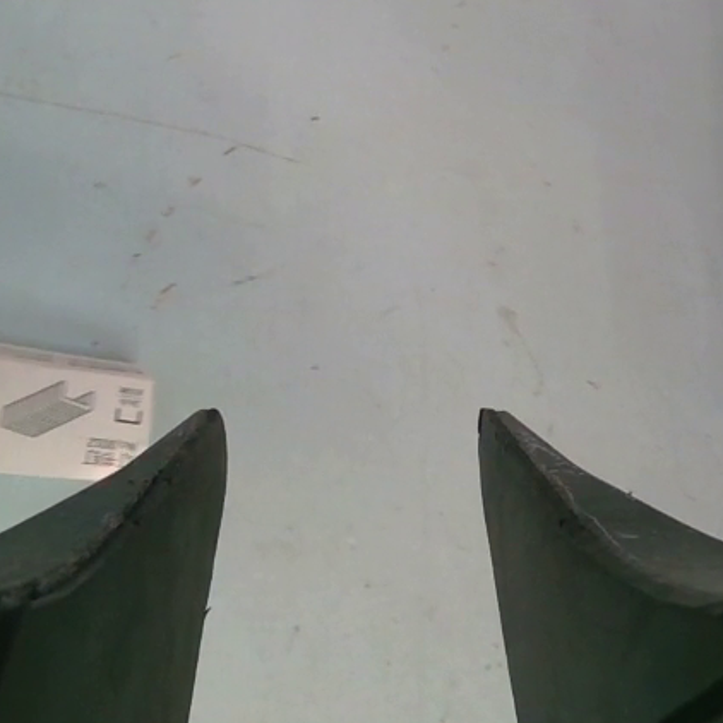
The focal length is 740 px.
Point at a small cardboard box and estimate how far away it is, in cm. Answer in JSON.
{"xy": [43, 413], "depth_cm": 19.3}
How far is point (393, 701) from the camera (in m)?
0.251
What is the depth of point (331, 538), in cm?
25.1
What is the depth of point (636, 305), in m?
0.370
